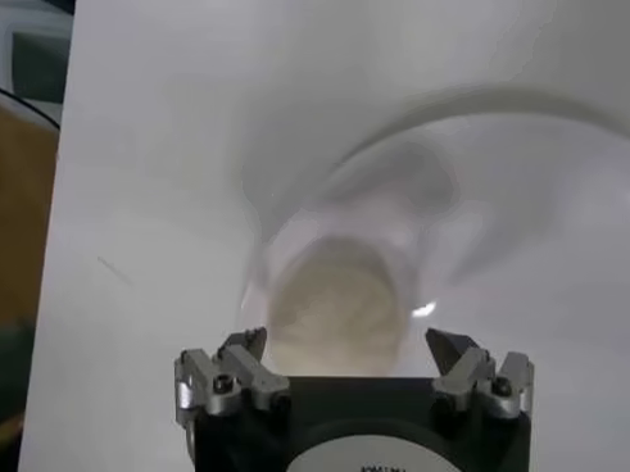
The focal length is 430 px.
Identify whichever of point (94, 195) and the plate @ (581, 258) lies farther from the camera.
Point (94, 195), by depth.
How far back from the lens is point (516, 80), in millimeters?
I'd say 263 millimeters.
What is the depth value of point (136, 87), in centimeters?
Roughly 29.3 centimeters from the viewpoint.
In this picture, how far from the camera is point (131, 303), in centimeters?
Around 29.7 centimeters.
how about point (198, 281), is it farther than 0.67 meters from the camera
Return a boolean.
false
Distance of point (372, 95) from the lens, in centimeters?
27.4 centimeters from the camera.
